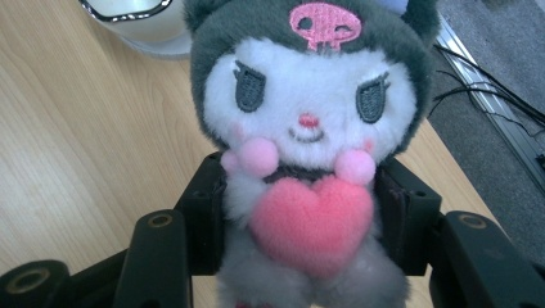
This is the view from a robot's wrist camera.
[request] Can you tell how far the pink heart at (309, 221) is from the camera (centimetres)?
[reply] Around 7.1 cm.
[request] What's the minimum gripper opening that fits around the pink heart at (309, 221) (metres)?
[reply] Close to 0.029 m.
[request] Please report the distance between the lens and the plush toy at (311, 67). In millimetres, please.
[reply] It's 71 mm away.
